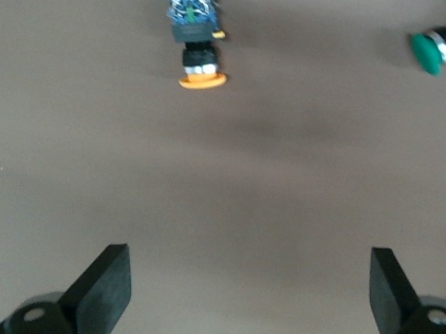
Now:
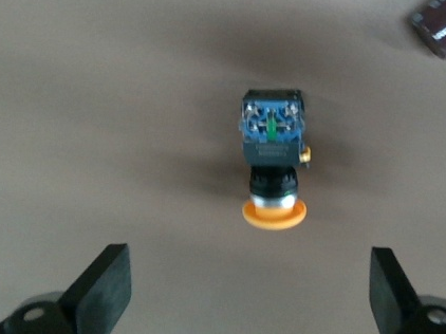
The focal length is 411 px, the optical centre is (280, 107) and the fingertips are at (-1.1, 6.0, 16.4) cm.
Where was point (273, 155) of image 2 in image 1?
[193, 33]
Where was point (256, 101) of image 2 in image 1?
out of view
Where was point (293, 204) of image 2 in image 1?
[214, 71]
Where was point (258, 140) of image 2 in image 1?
[181, 22]
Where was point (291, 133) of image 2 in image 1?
[204, 16]
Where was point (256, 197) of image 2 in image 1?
[186, 67]
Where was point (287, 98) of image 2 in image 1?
out of view
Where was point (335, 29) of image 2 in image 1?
out of view
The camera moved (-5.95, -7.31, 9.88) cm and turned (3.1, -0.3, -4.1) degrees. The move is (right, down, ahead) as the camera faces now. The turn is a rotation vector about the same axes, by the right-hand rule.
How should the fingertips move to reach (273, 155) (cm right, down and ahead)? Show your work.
Same point in image 1: (193, 33)
Lens distortion: small
With the camera's turn undone = (193, 33) rotated by (-3.1, 0.3, 4.1) degrees = (201, 50)
Shift in y = 50 - 155 = -105 px
Pixels from centre = 50 - 107 = -57 px
Depth = (focal length * move down - pixels from centre * move ahead) / shift = (411 * (-7.31) - (-57) * 9.88) / (-105) = (-3004.41 - (-563.16)) / (-105) = -2441.25 / (-105) = 23.2 cm
Right of the camera = (x - centre x) * depth / focal length = (273 - 280) * 23.2 / 411 = -0.4 cm
Down from the camera = (y - centre y) * depth / focal length = (155 - 107) * 23.2 / 411 = 2.7 cm
From the fingertips = (right, down, depth) - fingertips = (-0.4, 2.7, 23.2) - (-1.1, 6.0, 16.4) = (0.7, -3.3, 6.8) cm
Would the fingertips close on that exact spot? no
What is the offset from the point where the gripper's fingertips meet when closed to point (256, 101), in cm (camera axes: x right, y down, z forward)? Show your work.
Same point in image 1: out of view, so can't triangulate
Depth by eye ~ 22.4 cm
Right of the camera = (x - centre x) * depth / focal length = (256 - 280) * 22.4 / 411 = -1.3 cm
Down from the camera = (y - centre y) * depth / focal length = (101 - 107) * 22.4 / 411 = -0.3 cm
From the fingertips = (right, down, depth) - fingertips = (-1.3, -0.3, 22.4) - (-1.1, 6.0, 16.4) = (-0.2, -6.3, 6.0) cm
Would the fingertips close on that exact spot? no
